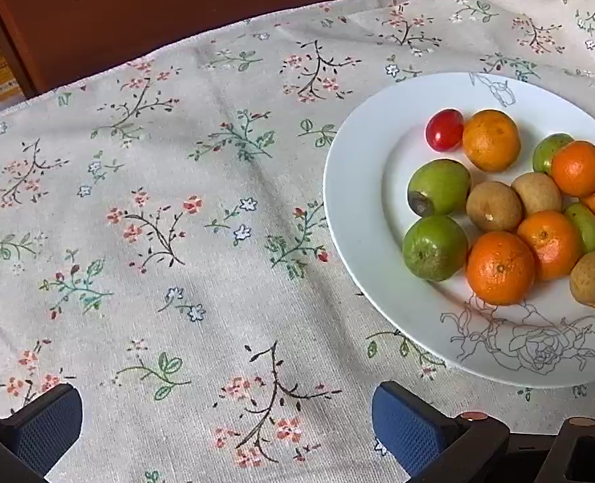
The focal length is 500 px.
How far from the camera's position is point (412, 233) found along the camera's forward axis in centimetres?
21.4

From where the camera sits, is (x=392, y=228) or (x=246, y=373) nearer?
(x=246, y=373)

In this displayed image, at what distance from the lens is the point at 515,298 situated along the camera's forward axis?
8.11 inches

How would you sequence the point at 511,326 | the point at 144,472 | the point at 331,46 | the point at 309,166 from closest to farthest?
the point at 144,472, the point at 511,326, the point at 309,166, the point at 331,46

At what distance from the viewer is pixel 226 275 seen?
0.784 ft

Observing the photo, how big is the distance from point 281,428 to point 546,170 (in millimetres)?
192

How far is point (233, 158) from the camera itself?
28.0 centimetres

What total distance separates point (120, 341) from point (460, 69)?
27.1 cm

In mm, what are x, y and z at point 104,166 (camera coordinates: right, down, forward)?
(-116, -47, 286)

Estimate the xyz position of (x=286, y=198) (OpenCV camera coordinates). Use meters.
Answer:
(-0.006, -0.023, 0.266)

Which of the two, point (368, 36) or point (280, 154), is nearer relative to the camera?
point (280, 154)

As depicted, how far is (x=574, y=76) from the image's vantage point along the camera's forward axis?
1.047 feet

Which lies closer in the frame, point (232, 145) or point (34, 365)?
point (34, 365)

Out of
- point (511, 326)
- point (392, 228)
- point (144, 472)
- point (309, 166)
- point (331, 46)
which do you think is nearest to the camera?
point (144, 472)

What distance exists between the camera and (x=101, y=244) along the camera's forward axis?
25.2 centimetres

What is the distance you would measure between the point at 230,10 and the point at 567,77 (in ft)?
0.837

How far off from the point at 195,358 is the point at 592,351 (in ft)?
0.604

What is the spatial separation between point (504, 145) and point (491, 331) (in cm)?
10.1

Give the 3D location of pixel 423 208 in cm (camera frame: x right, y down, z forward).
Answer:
(6.2, -1.7, 23.9)

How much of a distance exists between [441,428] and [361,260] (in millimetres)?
129

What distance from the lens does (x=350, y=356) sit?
215 mm

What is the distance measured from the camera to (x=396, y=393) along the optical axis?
129 mm

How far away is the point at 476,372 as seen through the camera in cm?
19.2
